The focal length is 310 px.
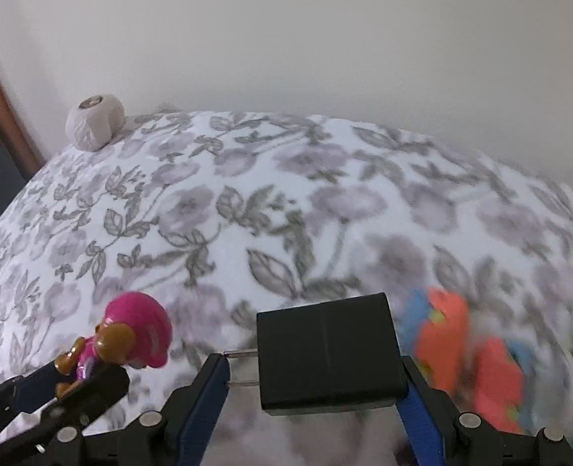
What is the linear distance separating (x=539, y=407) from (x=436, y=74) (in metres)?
0.339

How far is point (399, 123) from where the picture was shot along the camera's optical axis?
353 mm

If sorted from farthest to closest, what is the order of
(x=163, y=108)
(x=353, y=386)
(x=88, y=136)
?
(x=163, y=108) > (x=88, y=136) > (x=353, y=386)

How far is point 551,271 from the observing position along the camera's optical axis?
189 millimetres

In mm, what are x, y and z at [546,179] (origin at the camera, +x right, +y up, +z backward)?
(300, 77, -260)

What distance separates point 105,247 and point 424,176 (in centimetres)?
34.0

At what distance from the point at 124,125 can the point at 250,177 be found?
1.235ft

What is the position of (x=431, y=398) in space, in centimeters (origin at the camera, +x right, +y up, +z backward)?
(4.3, -4.8, -7.4)

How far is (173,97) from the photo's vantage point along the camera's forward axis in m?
0.505

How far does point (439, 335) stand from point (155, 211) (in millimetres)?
292

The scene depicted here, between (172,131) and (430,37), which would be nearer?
(430,37)

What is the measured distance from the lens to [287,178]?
304mm

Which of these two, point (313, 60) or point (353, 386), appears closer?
point (353, 386)

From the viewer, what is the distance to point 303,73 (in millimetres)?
371

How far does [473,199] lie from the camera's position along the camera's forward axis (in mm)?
252

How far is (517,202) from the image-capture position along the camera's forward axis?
243 millimetres

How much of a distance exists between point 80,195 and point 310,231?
1.164 ft

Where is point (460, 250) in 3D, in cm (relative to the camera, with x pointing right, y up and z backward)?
(14.0, -1.1, -21.9)

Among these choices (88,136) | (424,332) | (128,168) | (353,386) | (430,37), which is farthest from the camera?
(88,136)

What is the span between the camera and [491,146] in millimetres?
302

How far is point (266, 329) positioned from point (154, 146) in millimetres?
398

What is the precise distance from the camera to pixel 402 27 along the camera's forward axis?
0.883ft

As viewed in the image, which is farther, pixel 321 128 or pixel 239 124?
pixel 239 124
